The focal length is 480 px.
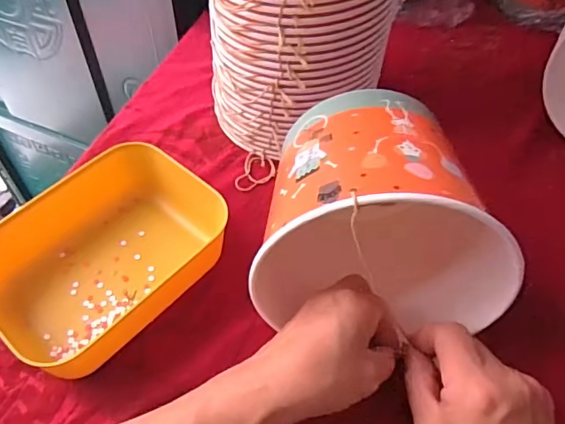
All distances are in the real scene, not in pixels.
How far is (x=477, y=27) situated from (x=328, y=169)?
1.455 feet

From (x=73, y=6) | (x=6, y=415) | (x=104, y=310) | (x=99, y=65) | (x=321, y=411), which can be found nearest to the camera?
(x=321, y=411)

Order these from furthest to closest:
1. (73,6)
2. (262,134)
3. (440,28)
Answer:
(73,6) → (440,28) → (262,134)

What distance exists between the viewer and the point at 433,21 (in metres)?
0.655

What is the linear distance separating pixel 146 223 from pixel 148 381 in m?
0.146

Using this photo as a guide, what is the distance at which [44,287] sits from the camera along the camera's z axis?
38.9 cm

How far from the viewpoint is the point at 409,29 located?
2.088 ft

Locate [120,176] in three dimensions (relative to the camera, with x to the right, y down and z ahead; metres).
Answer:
(-0.153, -0.034, 0.440)

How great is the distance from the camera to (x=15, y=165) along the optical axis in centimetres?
129.8

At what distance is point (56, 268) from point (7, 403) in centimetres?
11.5

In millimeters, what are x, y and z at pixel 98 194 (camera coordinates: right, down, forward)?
(-171, -16, 430)

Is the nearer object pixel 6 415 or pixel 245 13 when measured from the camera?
pixel 6 415

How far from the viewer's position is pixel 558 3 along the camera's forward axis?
618mm

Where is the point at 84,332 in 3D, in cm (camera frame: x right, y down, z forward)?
(-16.2, 9.8, 37.4)

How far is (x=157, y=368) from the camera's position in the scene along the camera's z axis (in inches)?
14.20

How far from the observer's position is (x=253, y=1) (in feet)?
1.216

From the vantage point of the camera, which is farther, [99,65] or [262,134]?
[99,65]

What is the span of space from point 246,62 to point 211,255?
0.170 metres

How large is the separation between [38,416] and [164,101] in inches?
14.15

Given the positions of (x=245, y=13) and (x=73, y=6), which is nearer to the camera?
(x=245, y=13)

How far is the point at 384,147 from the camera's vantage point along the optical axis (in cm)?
30.0

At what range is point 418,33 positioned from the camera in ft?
2.070

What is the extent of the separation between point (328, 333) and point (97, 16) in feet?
2.184
